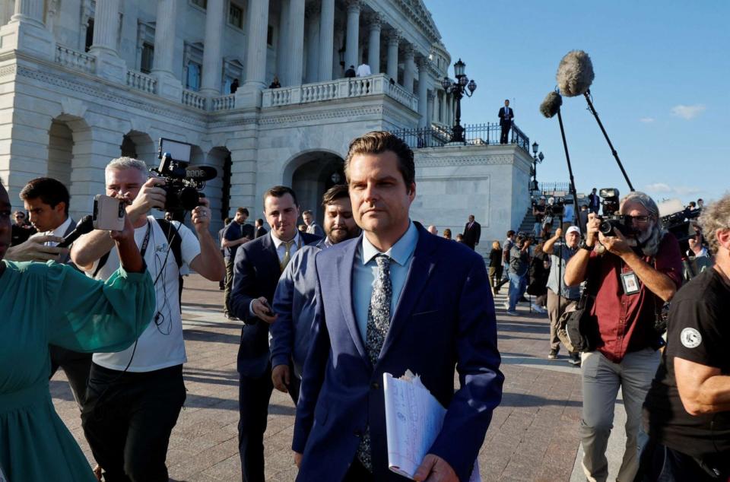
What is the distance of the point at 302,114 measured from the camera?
874 inches

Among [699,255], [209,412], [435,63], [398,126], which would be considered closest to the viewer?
[209,412]

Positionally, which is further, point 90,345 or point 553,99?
point 553,99

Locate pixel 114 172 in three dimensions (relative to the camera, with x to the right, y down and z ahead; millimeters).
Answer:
(-1542, -419, 3133)

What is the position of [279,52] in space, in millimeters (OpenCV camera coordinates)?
(-4870, -10758, 28984)

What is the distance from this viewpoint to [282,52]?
92.7 feet

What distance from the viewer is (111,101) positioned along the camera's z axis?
20.0m

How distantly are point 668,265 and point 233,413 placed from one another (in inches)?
159

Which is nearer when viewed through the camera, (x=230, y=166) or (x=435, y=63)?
(x=230, y=166)

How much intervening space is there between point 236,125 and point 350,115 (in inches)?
237

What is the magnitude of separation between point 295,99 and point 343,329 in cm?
2133

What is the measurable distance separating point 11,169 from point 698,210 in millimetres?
19575

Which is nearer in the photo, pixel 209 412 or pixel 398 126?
pixel 209 412

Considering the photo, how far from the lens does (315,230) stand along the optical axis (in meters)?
11.2

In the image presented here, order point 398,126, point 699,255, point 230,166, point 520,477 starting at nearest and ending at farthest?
point 520,477, point 699,255, point 398,126, point 230,166

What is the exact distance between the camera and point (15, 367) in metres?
1.75

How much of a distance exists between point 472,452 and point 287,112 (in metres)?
22.1

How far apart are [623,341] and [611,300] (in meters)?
0.30

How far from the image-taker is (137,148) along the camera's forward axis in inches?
872

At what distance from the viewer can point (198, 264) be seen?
11.5 ft

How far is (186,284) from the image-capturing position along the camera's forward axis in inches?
653

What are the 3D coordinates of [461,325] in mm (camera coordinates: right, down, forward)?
(383, 332, 2010)

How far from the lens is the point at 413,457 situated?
177 cm
